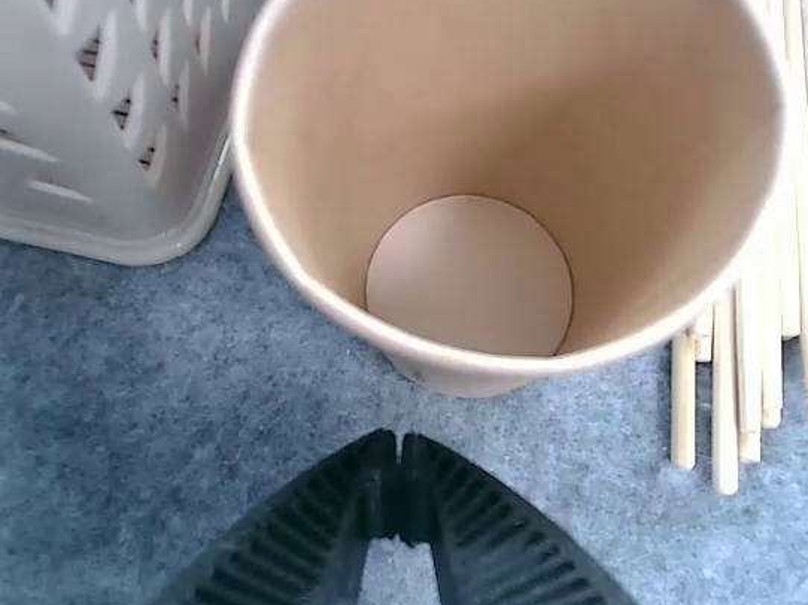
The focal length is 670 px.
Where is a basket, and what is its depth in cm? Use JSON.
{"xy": [133, 91], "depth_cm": 13.3}
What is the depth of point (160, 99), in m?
0.143
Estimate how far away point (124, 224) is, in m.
0.162
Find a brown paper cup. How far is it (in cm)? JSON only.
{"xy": [507, 170], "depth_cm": 16.5}
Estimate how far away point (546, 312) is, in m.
0.172
